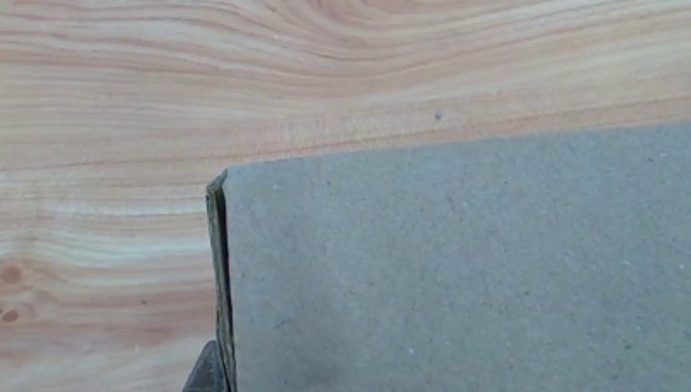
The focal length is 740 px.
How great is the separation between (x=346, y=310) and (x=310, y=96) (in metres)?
0.12

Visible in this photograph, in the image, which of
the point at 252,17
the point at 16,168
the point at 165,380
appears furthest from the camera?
the point at 252,17

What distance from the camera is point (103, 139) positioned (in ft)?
0.67

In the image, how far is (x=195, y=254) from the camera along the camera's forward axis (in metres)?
0.19

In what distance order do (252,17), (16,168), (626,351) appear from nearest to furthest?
(626,351), (16,168), (252,17)

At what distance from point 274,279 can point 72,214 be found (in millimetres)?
115

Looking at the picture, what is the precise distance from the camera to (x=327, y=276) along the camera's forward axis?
0.329ft

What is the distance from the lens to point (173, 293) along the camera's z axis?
7.37 inches

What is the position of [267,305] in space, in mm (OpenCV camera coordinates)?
(-11, 15, 98)

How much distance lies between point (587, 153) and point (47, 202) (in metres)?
0.14

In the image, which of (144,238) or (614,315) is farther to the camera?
(144,238)

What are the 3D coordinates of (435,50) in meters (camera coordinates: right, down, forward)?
(0.024, -0.040, 0.217)

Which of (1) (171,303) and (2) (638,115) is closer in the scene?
(1) (171,303)

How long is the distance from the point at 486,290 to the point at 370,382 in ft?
0.07

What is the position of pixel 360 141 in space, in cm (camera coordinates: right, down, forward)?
(0.3, -1.4, 20.6)

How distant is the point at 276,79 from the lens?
0.21 meters

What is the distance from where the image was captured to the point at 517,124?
210 millimetres

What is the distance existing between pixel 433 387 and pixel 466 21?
0.486 feet

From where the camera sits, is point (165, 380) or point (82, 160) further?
point (82, 160)

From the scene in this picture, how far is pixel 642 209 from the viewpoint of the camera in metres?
0.11

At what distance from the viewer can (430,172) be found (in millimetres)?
109

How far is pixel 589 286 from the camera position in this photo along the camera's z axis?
103 millimetres

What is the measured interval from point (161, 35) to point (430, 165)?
0.13 metres
